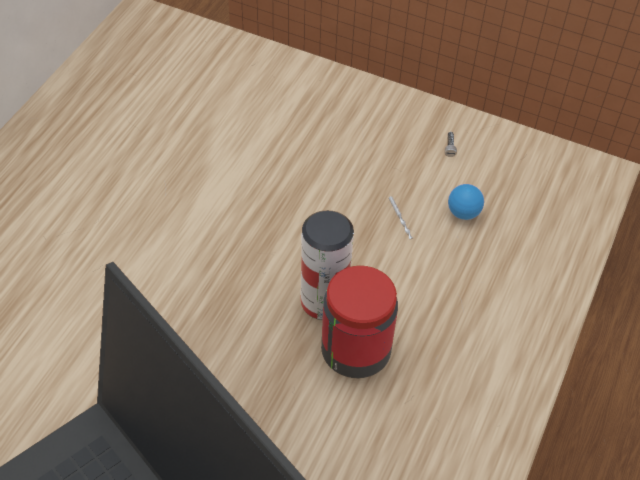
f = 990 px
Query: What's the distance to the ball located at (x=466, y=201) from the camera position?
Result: Around 1159 mm.
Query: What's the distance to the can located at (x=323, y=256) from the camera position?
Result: Around 1001 mm.
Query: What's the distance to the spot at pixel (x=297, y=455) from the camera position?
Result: Around 996 mm.
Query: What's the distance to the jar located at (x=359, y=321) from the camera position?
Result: Around 968 mm.
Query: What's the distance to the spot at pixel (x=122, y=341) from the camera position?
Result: Around 908 mm.
